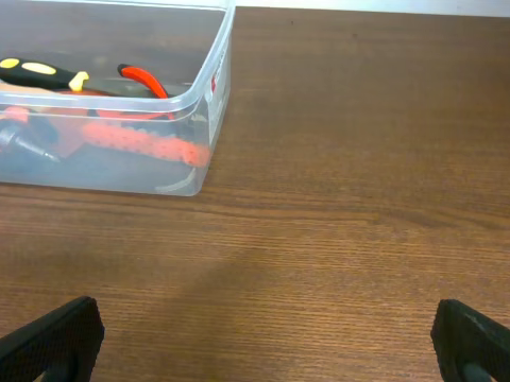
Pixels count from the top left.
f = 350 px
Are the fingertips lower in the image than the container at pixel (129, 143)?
yes
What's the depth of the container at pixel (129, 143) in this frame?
~23.3 centimeters
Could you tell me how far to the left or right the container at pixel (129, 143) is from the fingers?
9.4 centimeters to the left
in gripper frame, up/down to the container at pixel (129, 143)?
0.3 centimeters up
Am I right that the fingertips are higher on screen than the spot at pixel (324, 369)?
yes
